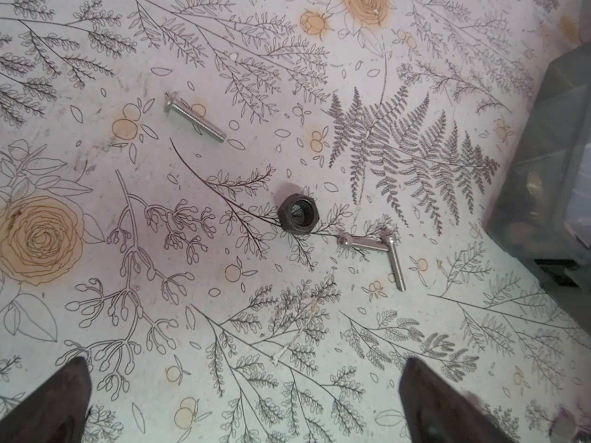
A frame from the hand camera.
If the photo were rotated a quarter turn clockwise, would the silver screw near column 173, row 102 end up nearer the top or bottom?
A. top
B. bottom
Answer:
A
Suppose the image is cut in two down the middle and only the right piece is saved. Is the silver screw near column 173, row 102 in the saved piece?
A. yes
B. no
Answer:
B
